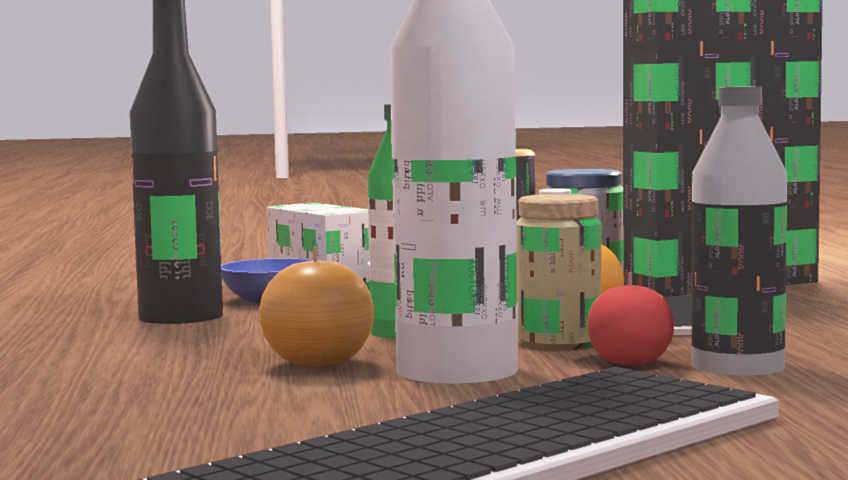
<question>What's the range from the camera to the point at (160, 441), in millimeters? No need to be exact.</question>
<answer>around 815 millimetres</answer>
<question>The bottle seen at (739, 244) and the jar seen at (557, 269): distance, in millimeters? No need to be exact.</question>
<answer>around 153 millimetres</answer>
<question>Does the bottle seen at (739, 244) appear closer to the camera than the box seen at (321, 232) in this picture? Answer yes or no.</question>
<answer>yes</answer>
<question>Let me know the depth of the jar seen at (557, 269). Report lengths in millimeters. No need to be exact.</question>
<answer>around 1051 millimetres</answer>
